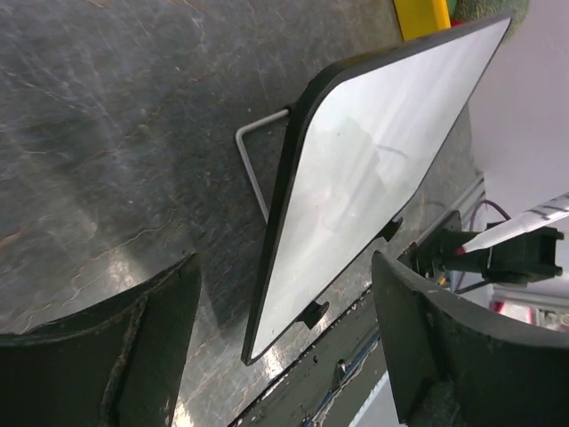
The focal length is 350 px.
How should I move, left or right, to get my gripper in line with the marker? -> right
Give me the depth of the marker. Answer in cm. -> 16.6
